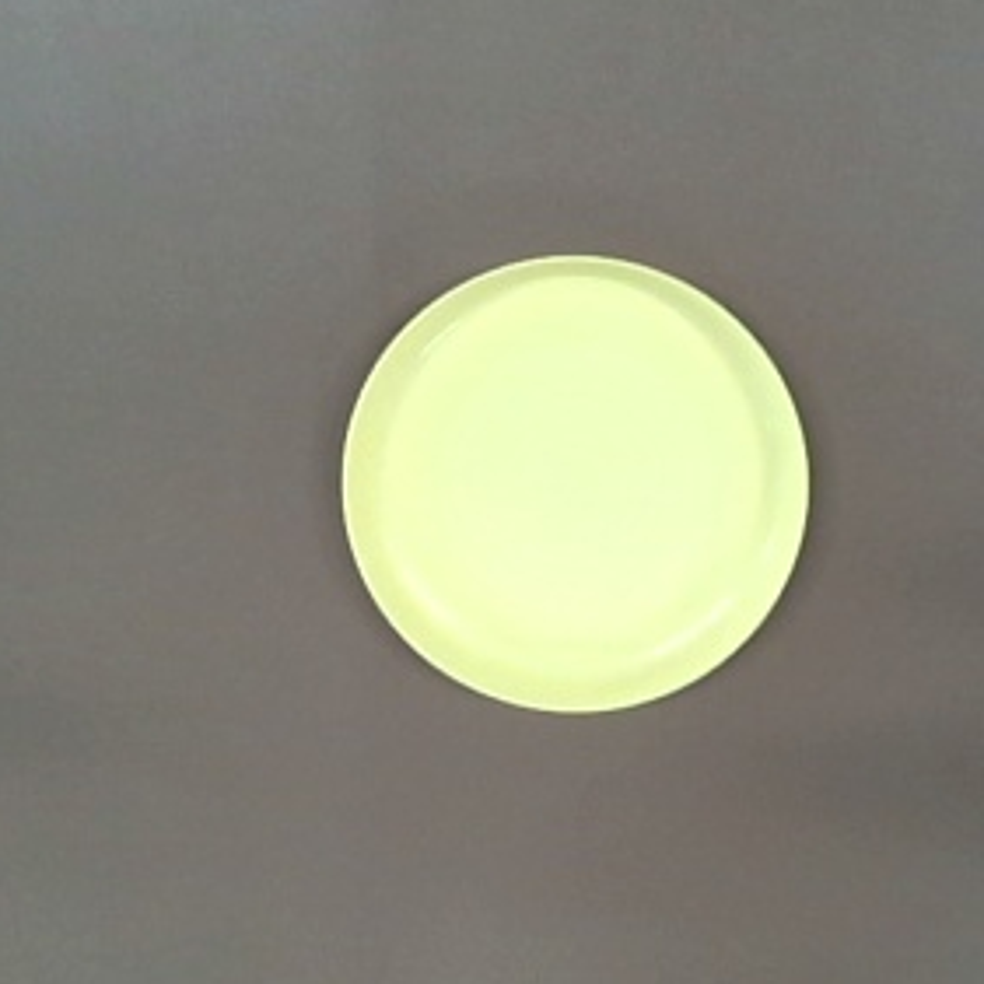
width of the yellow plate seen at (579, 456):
18.6 cm
